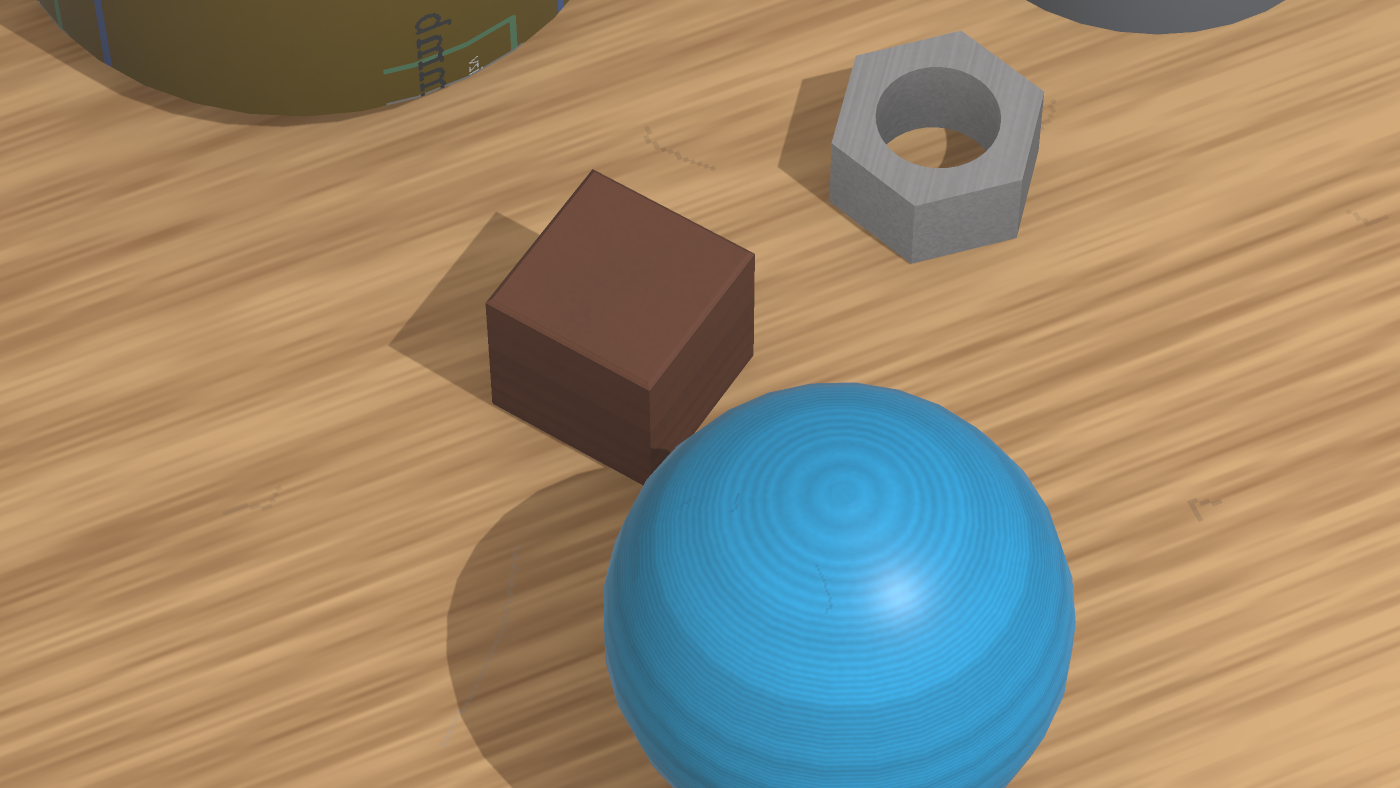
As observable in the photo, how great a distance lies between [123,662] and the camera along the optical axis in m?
0.612

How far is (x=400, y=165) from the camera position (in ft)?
2.145

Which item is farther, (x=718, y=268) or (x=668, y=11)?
(x=668, y=11)

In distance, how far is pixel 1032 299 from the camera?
64.2 cm

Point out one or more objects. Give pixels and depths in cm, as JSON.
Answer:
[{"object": "nut", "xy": [938, 98], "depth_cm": 65.2}, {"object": "block", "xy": [621, 327], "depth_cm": 61.0}]

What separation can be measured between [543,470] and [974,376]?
58 millimetres

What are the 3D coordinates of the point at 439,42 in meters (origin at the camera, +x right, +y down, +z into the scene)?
(-0.035, -0.047, 0.645)

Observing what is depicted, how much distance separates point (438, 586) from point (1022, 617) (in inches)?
3.53

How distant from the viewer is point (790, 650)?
0.555 m

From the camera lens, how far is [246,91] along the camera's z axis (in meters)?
0.647

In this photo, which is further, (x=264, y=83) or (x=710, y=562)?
(x=264, y=83)

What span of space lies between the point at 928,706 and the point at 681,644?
30 millimetres

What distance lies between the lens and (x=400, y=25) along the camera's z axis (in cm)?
63.8

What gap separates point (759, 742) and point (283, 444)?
0.325ft

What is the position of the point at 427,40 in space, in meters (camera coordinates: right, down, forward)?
(-0.036, -0.047, 0.643)

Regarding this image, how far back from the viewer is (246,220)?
25.55 inches

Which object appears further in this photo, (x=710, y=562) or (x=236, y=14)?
(x=236, y=14)

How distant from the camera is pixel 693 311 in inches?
24.05
